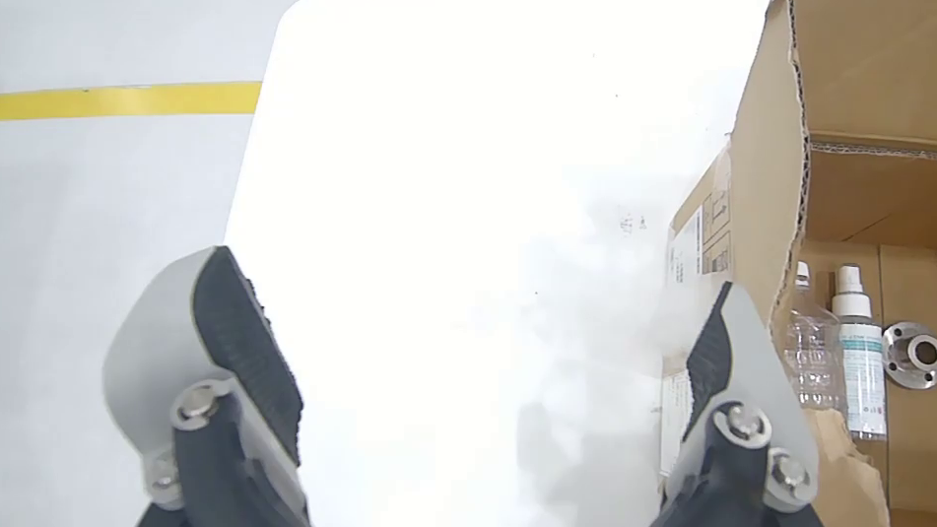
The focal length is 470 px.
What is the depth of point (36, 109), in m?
1.340
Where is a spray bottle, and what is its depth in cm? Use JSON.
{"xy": [858, 355], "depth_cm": 35.5}
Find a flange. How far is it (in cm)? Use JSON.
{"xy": [917, 357], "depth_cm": 37.3}
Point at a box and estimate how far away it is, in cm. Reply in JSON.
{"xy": [932, 55], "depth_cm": 24.2}
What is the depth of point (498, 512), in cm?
38.7
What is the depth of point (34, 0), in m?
1.470
